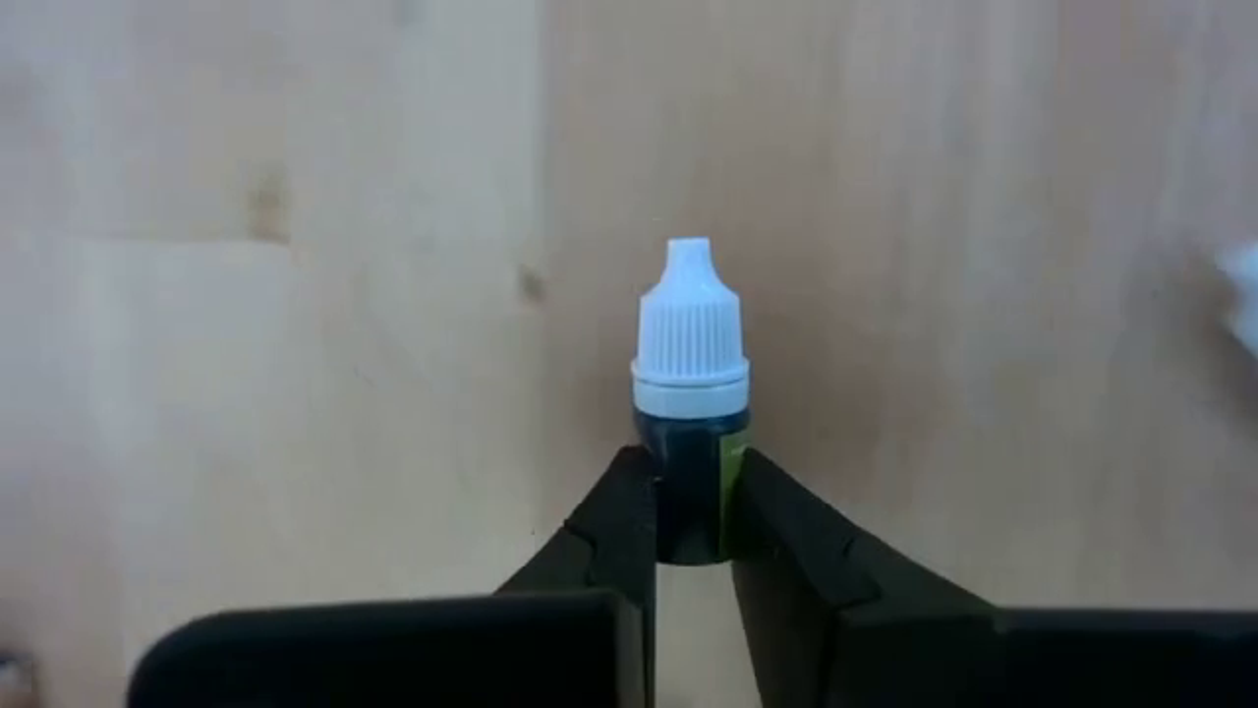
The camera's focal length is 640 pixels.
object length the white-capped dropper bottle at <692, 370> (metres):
0.05
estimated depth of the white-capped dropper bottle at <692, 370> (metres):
0.09
